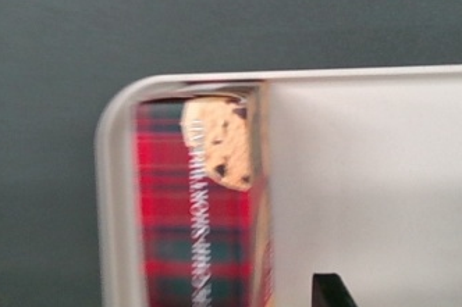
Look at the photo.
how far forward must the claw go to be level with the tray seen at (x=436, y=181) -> around 0.076m
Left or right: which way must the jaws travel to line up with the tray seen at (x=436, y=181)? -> right
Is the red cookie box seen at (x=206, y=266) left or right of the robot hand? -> right
